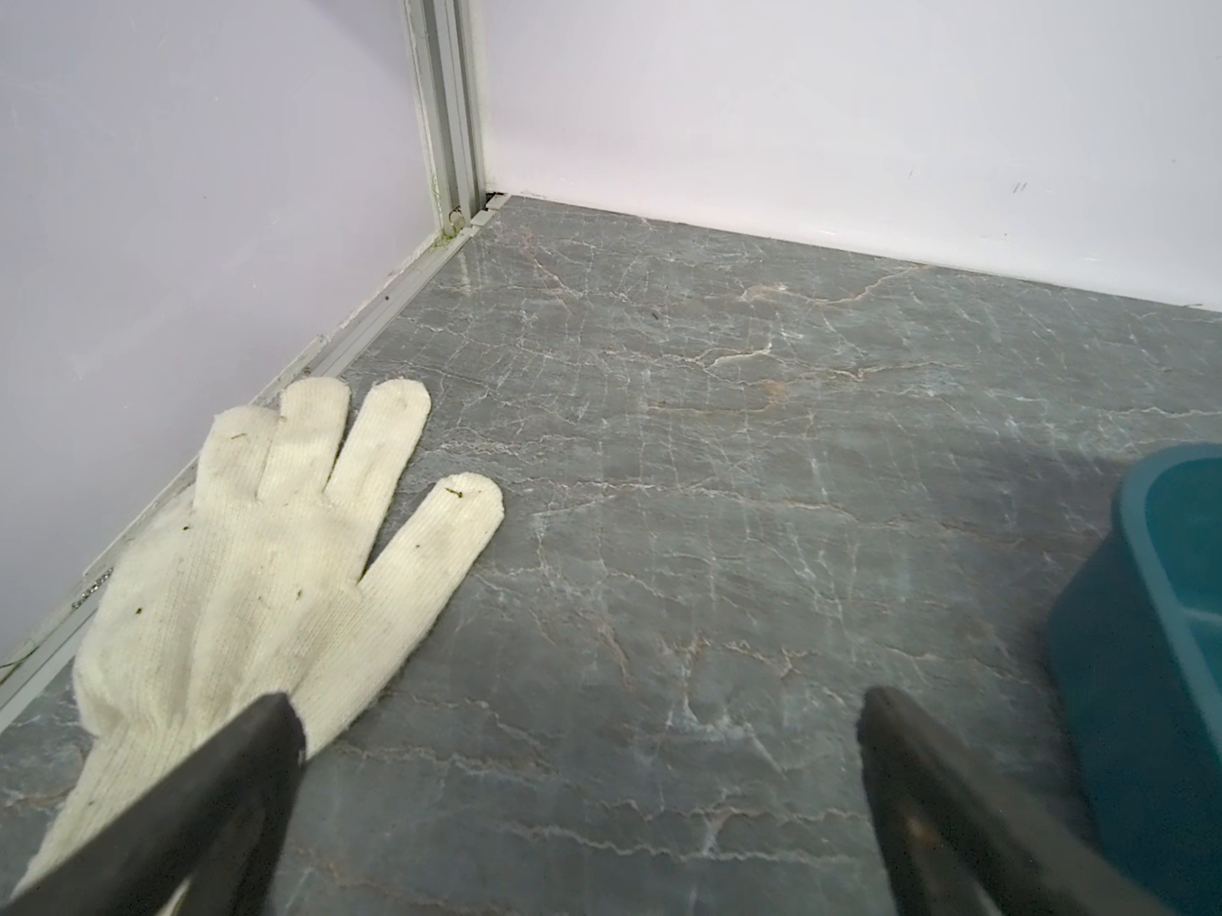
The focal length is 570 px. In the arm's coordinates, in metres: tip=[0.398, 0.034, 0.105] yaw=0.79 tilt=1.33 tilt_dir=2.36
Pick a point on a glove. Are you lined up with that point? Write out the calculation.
Glove: pixel (267, 574)
Going straight down, the gripper lands at: (561, 880)
Gap right in the picture ≈ -0.110 m
Gap up in the picture ≈ 0.085 m
Picture right, in the arm's axes = (cos(yaw), sin(yaw)) = (cos(0.79), sin(0.79)) = (0.704, 0.710)
Picture up, in the arm's axes = (-sin(yaw), cos(yaw)) = (-0.710, 0.704)
Move = gap right × picture right + gap up × picture up = -0.110 × (0.704, 0.710) + 0.085 × (-0.710, 0.704) = (-0.138, -0.018) m
Target = tip + move = (0.398, 0.034) + (-0.138, -0.018) = (0.260, 0.016) m
Distance to move = √((-0.138)² + (-0.018)²) = 0.139 m
Lined up (within 0.02 m)? 0.139 ≥ 0.02, so no
